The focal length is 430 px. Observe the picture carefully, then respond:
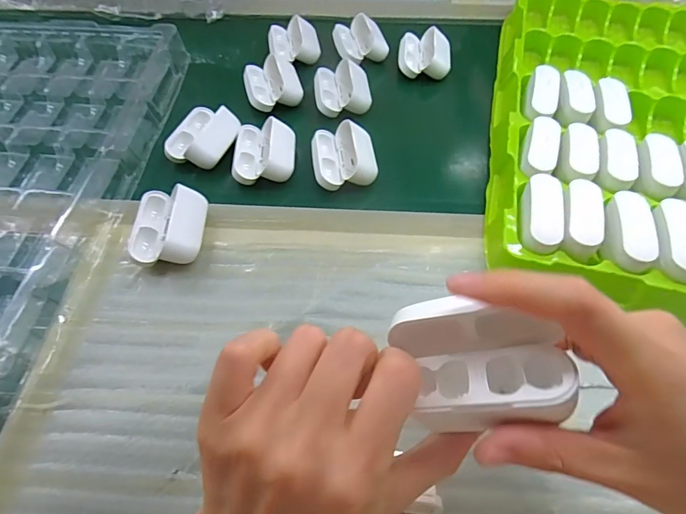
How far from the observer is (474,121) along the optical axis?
0.427m

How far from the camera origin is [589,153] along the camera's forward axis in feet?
1.125

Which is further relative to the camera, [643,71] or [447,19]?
[447,19]

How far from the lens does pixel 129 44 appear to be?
17.75 inches

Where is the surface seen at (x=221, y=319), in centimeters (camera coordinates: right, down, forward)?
(-8.5, 4.4, 30.3)

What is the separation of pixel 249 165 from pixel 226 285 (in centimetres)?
12.0

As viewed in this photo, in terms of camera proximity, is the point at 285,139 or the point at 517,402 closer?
the point at 517,402

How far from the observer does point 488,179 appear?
1.229 ft

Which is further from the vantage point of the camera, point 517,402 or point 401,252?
point 401,252

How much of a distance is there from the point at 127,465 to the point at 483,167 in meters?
0.351

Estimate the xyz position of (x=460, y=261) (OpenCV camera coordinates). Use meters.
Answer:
(0.088, 0.003, 0.323)

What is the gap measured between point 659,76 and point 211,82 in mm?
488

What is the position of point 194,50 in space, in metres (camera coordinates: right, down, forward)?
(-0.208, -0.290, 0.604)

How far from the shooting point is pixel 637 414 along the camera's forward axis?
0.143 metres

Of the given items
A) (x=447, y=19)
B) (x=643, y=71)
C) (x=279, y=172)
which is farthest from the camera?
(x=447, y=19)

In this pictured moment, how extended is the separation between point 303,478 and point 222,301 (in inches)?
7.67

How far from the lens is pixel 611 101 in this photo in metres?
0.382

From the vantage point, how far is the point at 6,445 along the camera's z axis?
10.08 inches

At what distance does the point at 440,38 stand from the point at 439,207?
215 millimetres

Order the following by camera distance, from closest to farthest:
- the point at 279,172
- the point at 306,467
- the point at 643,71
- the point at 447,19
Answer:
the point at 306,467 → the point at 279,172 → the point at 643,71 → the point at 447,19

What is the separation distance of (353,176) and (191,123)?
6.70 inches

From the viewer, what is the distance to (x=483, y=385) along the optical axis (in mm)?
157

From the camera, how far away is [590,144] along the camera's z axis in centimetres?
34.8
